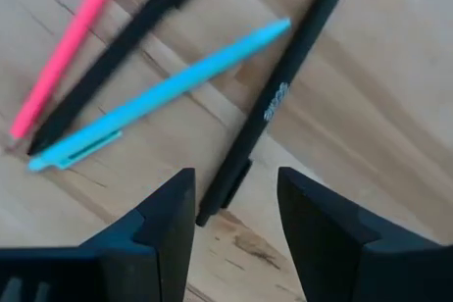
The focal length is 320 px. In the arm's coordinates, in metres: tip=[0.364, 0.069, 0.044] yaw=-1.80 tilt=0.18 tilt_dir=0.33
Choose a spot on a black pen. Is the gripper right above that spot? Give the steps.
Black pen: pixel (275, 99)
Where the gripper would land: (242, 144)
Error right in the picture: about 0.014 m
Error up in the picture: about 0.023 m
Picture right, in the arm's axes = (cos(yaw), sin(yaw)) = (cos(-1.80), sin(-1.80)) = (-0.227, -0.974)
Picture up, in the arm's axes = (-sin(yaw), cos(yaw)) = (0.974, -0.227)
Move = error right * picture right + error up * picture up = 0.014 * (-0.227, -0.974) + 0.023 * (0.974, -0.227) = (0.019, -0.019) m
Target = tip + move = (0.364, 0.069) + (0.019, -0.019) = (0.383, 0.050) m
Distance to move = sqrt(0.019^2 + (-0.019)^2) = 0.027 m
Lined up (within 0.02 m)? 0.027 >= 0.02, so no
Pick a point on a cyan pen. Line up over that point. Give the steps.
Cyan pen: pixel (160, 96)
Where the gripper would land: (242, 144)
Error right in the picture: about -0.040 m
Error up in the picture: about 0.023 m
Picture right, in the arm's axes = (cos(yaw), sin(yaw)) = (cos(-1.80), sin(-1.80)) = (-0.227, -0.974)
Picture up, in the arm's axes = (-sin(yaw), cos(yaw)) = (0.974, -0.227)
Move = error right * picture right + error up * picture up = -0.040 * (-0.227, -0.974) + 0.023 * (0.974, -0.227) = (0.031, 0.034) m
Target = tip + move = (0.364, 0.069) + (0.031, 0.034) = (0.395, 0.103) m
Distance to move = sqrt(0.031^2 + 0.034^2) = 0.046 m
Lined up to begin with (within 0.02 m)? 0.046 >= 0.02, so no
